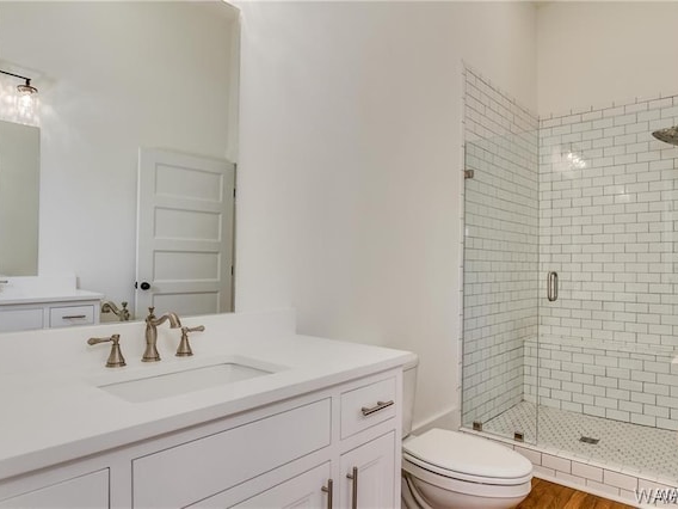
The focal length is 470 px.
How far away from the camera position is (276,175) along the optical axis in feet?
5.70

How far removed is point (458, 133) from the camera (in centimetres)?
273

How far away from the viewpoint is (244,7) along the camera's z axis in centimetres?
162

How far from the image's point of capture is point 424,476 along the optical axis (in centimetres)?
172

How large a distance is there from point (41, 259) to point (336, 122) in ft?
4.01

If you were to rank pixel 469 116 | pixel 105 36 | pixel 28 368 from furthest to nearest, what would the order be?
pixel 469 116 > pixel 105 36 > pixel 28 368

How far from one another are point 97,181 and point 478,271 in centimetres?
219

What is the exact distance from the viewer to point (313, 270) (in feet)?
6.10

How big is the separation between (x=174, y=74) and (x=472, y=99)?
1942 mm

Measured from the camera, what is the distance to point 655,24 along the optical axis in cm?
331

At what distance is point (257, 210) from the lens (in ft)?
5.53

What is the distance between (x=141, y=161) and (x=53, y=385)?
702 millimetres

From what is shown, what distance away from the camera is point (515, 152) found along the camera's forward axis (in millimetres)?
3260

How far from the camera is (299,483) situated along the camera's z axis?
1.08m

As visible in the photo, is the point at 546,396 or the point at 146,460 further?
the point at 546,396

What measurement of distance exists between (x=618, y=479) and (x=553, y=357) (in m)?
1.09

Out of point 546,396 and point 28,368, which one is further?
point 546,396

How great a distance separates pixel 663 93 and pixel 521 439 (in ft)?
8.35

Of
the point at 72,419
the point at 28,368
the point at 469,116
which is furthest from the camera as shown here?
the point at 469,116

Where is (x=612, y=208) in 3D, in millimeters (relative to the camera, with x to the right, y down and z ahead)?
(1893, -318, 3274)

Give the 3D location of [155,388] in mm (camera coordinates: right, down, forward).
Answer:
(-486, 356, 1230)

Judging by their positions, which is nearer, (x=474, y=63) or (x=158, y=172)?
(x=158, y=172)

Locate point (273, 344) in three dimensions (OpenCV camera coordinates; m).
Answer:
(-0.22, 0.30, 1.57)
